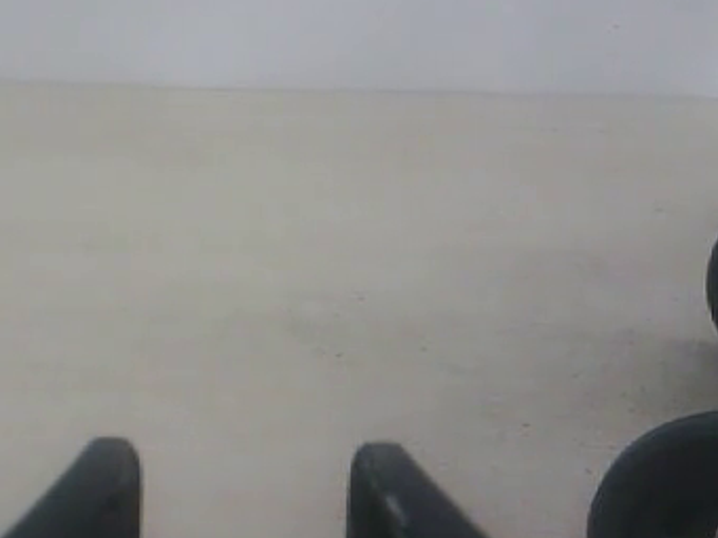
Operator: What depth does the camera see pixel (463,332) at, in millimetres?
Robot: ~466 mm
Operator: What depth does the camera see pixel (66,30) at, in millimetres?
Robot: ~653 mm
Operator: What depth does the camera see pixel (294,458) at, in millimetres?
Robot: ~391 mm
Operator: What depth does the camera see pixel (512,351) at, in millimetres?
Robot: ~456 mm
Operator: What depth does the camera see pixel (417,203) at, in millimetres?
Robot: ~563 mm
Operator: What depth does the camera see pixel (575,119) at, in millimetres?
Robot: ~664 mm
